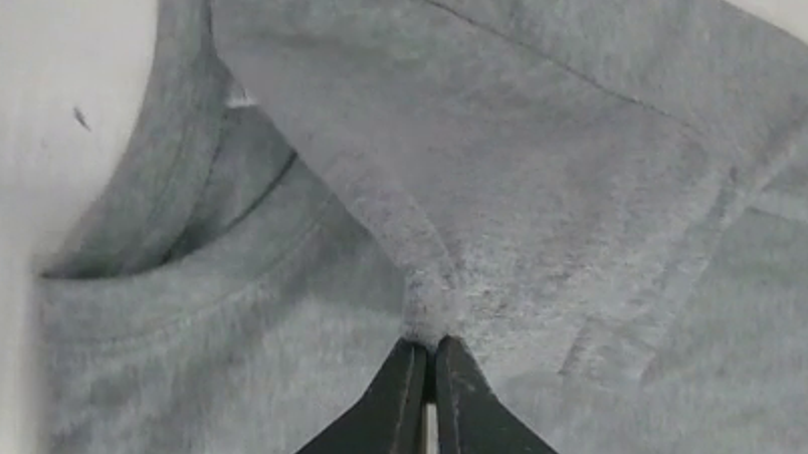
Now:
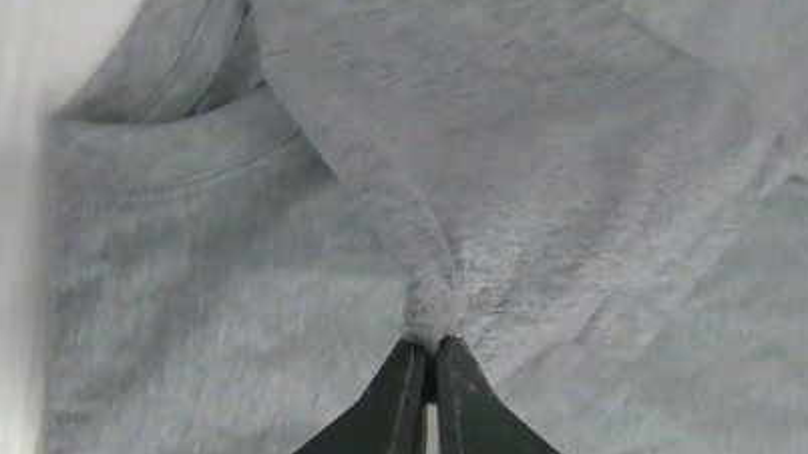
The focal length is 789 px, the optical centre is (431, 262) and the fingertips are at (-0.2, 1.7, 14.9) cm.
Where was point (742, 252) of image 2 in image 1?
[714, 320]
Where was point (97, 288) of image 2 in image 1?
[87, 431]
